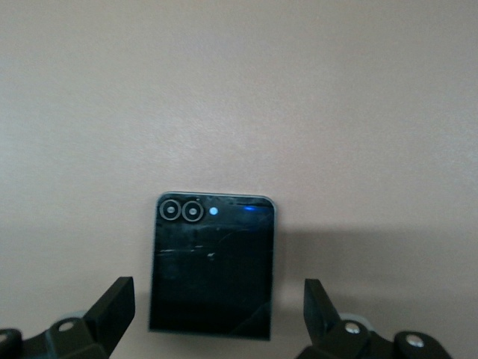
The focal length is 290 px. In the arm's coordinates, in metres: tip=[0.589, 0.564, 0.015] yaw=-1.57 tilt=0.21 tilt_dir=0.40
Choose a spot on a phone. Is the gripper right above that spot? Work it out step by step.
Phone: pixel (211, 282)
Going straight down, the gripper lands at: (223, 282)
Error right in the image ≈ -0.007 m
Error up in the image ≈ 0.000 m
Image right, in the arm's axes = (cos(yaw), sin(yaw)) = (cos(-1.57), sin(-1.57)) = (0.001, -1.000)
Image up, in the arm's axes = (-sin(yaw), cos(yaw)) = (1.000, 0.001)
Move = error right × image right + error up × image up = -0.007 × (0.001, -1.000) + 0.000 × (1.000, 0.001) = (0.000, 0.007) m
Target = tip + move = (0.589, 0.564) + (0.000, 0.007) = (0.589, 0.571) m
Distance to move = √(0.000² + 0.007²) = 0.007 m
Lined up (within 0.02 m)? 0.007 < 0.02, so yes
